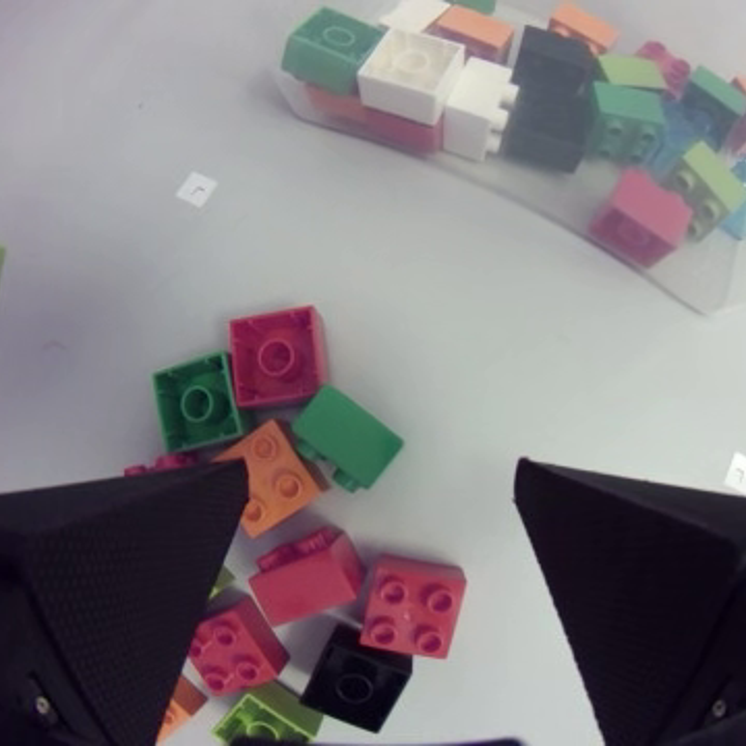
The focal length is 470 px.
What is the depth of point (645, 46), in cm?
7.5
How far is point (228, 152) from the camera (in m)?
0.206
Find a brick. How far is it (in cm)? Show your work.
Location: (303, 448)
Edge pixels: (305, 408), (383, 473)
Apparent size = √((383 − 305)² + (473 − 408)²) = 102 px
Actual size ≈ 3.2 cm
Depth = focal length × actual size ÷ apparent size = 470 × 3.2 ÷ 102 = 14.7 cm
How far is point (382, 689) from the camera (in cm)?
13.7
